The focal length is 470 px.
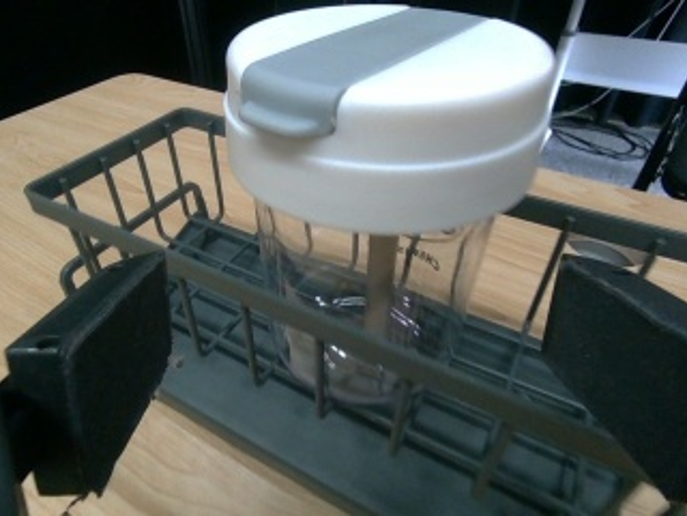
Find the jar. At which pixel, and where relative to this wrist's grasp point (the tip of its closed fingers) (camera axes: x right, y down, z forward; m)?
(381,194), offset (0.007, -0.019, -0.016)

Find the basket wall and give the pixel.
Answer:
(125,211)

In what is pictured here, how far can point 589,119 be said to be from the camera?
1.696 meters

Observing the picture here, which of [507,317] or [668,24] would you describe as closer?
[507,317]

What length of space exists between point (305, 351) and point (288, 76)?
88mm

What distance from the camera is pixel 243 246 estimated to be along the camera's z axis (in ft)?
0.940

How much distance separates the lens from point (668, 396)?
0.068 m

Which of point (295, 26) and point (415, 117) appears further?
point (295, 26)

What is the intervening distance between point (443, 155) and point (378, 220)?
1.8 centimetres

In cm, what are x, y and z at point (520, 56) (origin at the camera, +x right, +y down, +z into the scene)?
(3.8, -4.4, 10.4)

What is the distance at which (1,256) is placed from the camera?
29.1 centimetres

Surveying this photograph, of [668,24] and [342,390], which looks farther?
[668,24]

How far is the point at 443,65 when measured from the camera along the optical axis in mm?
99

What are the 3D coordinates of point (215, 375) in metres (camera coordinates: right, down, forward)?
(-0.058, 0.053, 0.208)

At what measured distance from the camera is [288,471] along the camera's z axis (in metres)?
0.189

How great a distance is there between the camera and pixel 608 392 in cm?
8.0

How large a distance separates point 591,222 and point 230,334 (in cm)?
15.7

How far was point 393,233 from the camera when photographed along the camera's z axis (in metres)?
0.102
